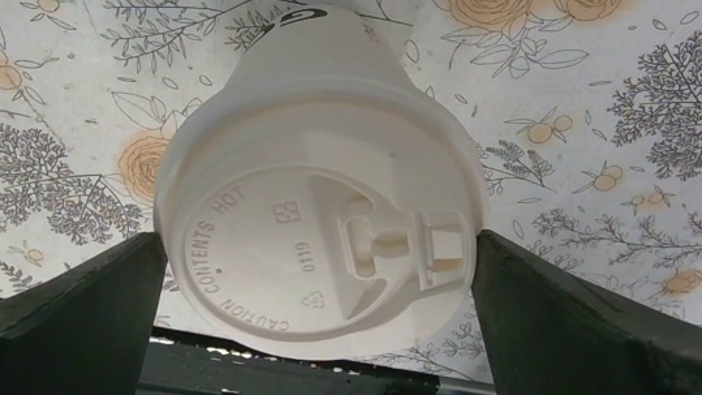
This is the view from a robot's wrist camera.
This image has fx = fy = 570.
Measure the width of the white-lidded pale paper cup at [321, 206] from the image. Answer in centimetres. 7.7 centimeters
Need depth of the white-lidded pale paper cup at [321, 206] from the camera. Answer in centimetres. 12.7 centimeters
